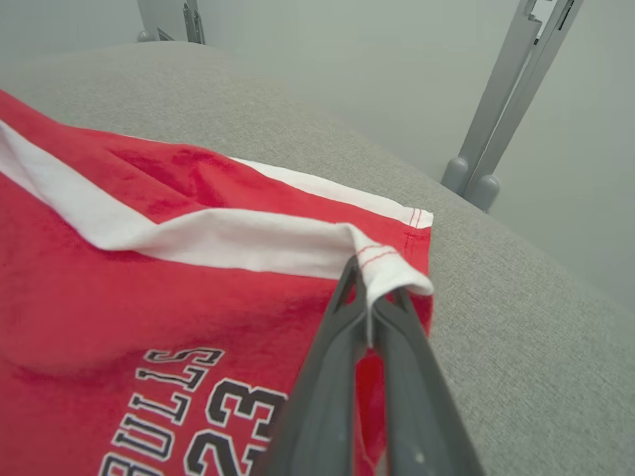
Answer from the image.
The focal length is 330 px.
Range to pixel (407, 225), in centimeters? 25 centimeters
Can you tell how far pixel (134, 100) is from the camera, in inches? 14 inches
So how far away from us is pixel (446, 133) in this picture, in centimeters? 55 centimeters
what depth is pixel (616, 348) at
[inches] 8 inches
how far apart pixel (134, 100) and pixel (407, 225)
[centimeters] 31 centimeters
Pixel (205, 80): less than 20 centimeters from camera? No
